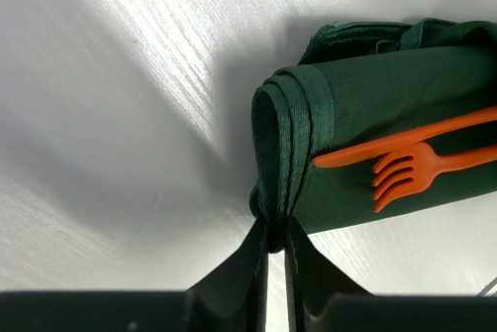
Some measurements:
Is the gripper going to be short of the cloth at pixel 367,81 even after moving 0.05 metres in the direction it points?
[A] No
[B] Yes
[A] No
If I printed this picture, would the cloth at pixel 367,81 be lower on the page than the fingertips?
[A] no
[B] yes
[A] no
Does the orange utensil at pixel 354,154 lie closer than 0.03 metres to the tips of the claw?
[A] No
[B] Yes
[A] No
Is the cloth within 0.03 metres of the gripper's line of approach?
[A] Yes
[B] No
[B] No
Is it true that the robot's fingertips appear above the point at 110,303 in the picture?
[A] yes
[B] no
[A] yes
